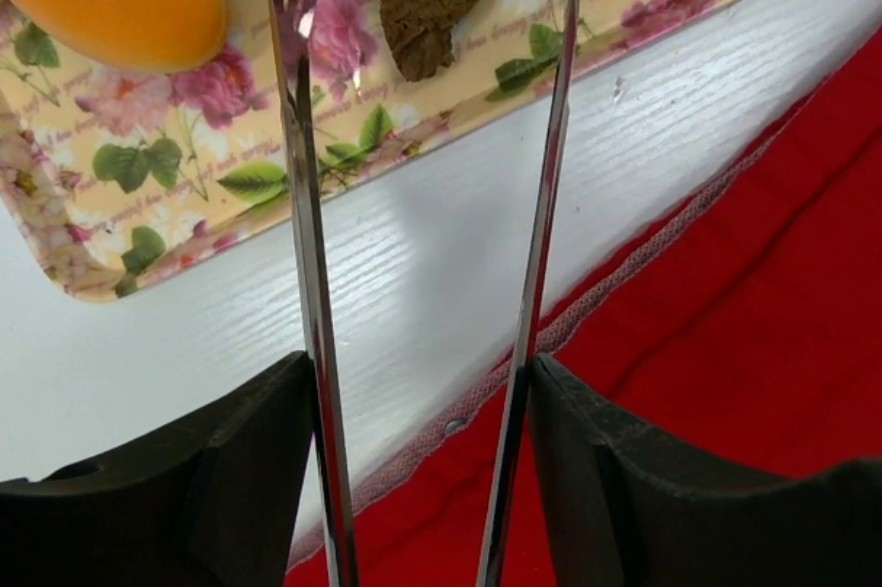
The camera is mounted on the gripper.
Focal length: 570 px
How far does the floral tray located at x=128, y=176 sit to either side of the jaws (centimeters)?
left: 11.6 cm

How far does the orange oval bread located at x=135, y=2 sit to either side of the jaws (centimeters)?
left: 8.4 cm

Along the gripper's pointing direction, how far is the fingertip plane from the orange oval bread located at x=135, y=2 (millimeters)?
89 mm

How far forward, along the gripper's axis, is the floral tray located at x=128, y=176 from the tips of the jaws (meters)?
0.091 m

